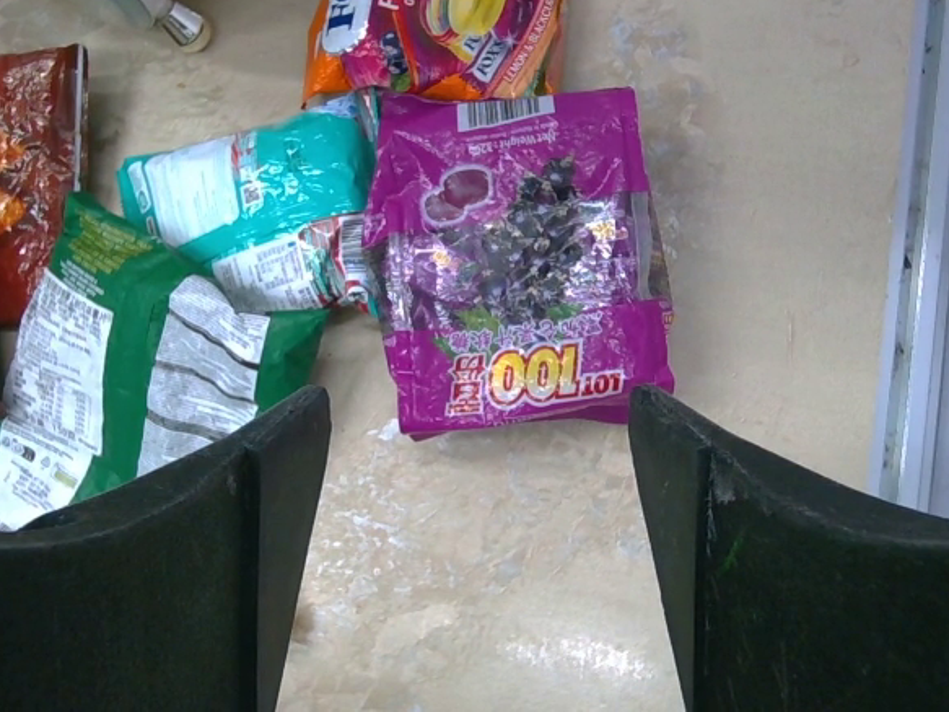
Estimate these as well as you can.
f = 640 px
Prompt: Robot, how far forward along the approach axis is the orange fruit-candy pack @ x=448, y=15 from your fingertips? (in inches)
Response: ~10.4 in

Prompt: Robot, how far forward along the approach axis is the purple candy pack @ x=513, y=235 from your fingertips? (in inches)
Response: ~5.6 in

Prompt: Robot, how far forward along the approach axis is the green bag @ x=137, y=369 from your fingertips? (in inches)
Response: ~4.4 in

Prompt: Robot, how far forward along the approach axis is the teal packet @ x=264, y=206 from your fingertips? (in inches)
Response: ~7.3 in

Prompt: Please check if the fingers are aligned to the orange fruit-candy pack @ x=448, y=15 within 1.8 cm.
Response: No

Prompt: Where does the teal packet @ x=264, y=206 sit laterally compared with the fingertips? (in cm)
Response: 11.6 cm left

